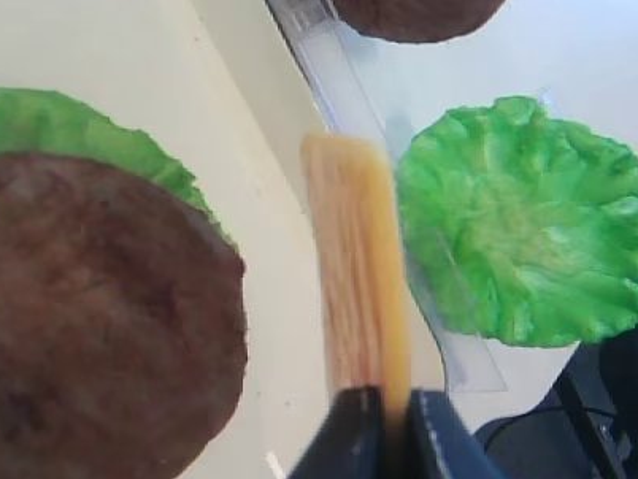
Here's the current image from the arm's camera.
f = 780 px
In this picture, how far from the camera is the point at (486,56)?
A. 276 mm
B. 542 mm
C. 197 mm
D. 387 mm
D
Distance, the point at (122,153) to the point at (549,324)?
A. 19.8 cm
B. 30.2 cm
A
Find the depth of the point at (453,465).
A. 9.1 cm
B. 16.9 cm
A
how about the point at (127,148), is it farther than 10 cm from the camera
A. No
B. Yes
B
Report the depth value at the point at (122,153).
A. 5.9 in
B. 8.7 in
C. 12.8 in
B
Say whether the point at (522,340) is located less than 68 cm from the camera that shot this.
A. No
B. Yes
B
